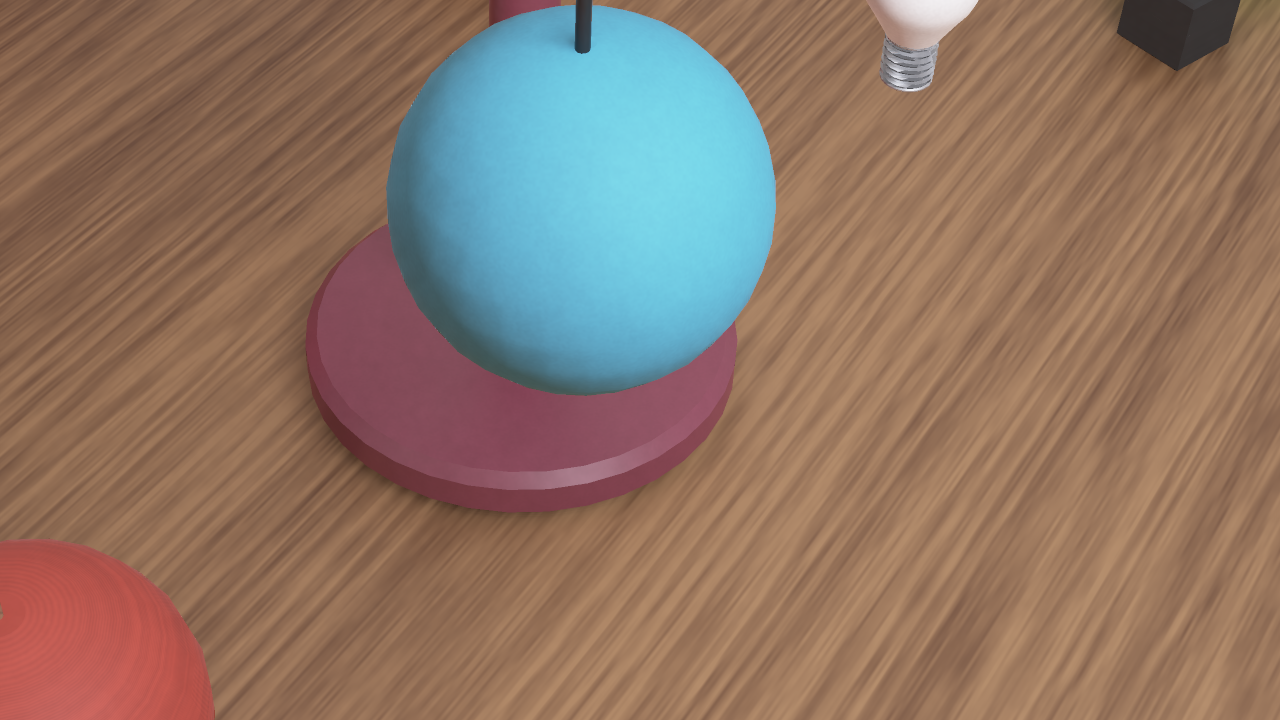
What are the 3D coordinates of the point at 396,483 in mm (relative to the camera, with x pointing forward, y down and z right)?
(512, 30, -59)

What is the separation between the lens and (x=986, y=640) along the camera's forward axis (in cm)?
49.0

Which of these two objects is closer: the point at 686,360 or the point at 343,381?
the point at 686,360

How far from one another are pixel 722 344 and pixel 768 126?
109mm

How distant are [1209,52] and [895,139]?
0.366 ft

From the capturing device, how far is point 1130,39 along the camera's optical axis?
0.659 m

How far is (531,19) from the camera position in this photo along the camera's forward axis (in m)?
0.351

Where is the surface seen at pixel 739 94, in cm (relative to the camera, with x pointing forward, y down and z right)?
(35.6, -4.4, 1.7)

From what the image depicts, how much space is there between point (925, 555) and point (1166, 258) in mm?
135

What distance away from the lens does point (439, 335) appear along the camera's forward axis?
21.02 inches

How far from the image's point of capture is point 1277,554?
0.513 meters

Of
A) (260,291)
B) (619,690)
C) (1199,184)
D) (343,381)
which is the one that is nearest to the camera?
(619,690)

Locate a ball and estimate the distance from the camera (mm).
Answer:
[581,201], 333 mm

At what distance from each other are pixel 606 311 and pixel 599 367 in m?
0.013

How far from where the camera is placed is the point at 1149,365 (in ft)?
1.830

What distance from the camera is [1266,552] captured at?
0.513m

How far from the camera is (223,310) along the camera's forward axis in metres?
0.557

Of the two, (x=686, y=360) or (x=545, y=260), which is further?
(x=686, y=360)
